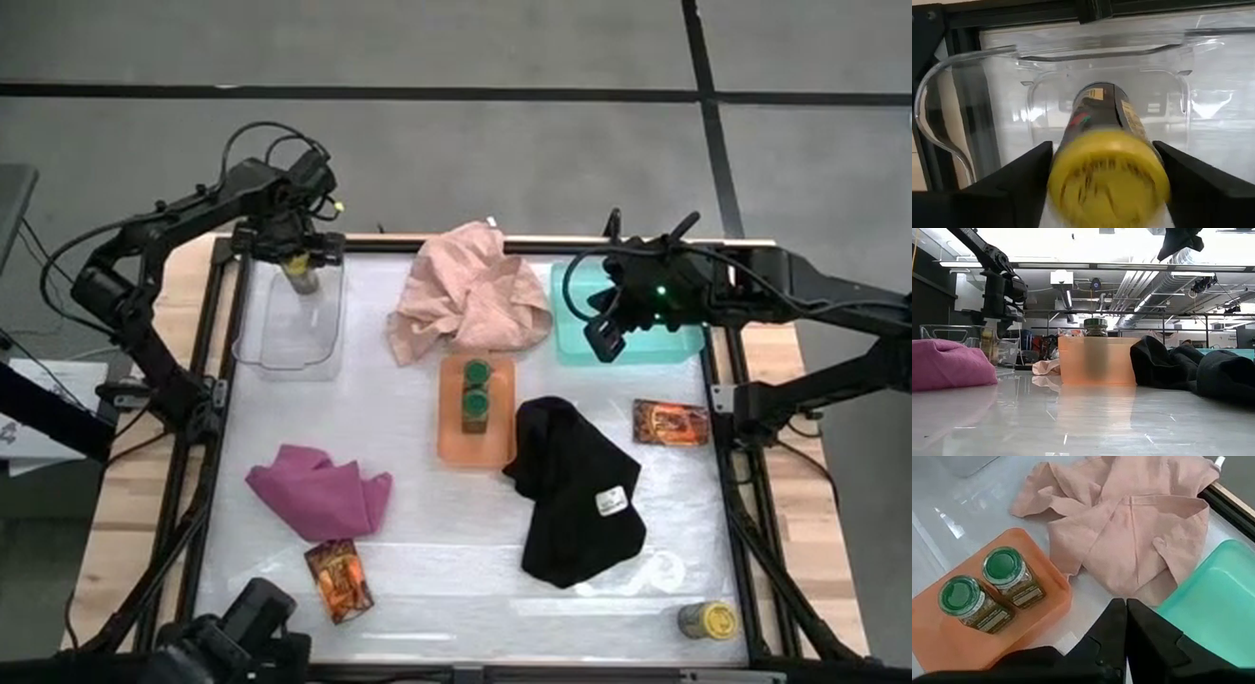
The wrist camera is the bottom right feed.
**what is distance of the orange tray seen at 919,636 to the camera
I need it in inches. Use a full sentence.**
The z-distance from the camera to the orange tray seen at 919,636 is 13.7 inches.

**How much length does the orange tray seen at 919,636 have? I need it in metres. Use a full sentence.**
The estimate for the length of the orange tray seen at 919,636 is 0.187 metres.

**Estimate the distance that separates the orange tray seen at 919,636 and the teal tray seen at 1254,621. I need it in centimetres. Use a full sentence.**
Taking depth into account, the orange tray seen at 919,636 and the teal tray seen at 1254,621 are 42.2 centimetres apart.

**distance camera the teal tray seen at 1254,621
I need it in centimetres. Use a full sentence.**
The depth of the teal tray seen at 1254,621 is 37.0 centimetres.

